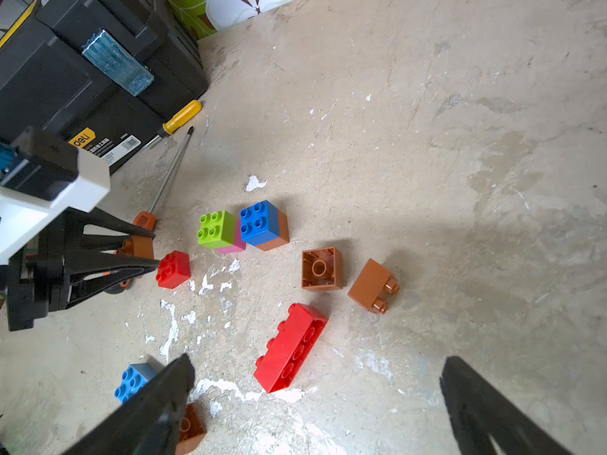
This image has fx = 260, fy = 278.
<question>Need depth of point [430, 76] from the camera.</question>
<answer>10.2 in.</answer>
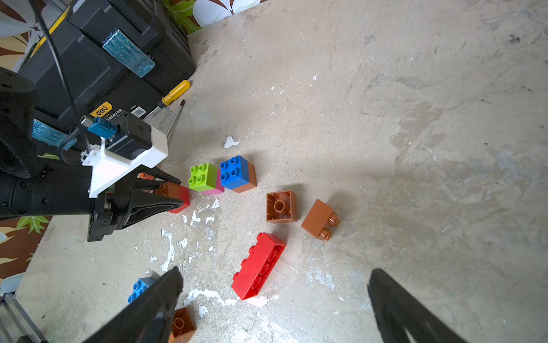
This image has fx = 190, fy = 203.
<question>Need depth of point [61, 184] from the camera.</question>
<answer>7.8 in.</answer>
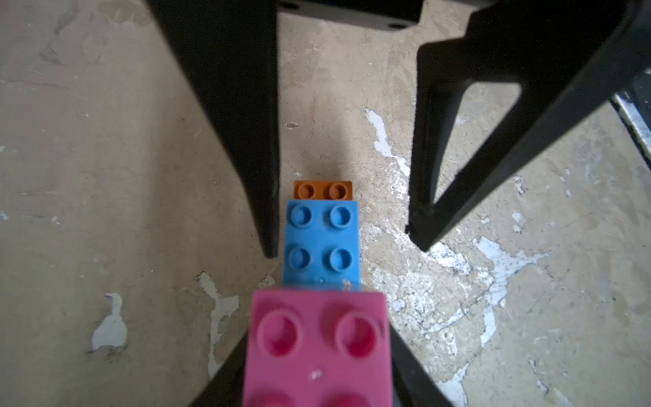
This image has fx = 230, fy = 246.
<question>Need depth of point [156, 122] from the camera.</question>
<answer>7.0 in.</answer>
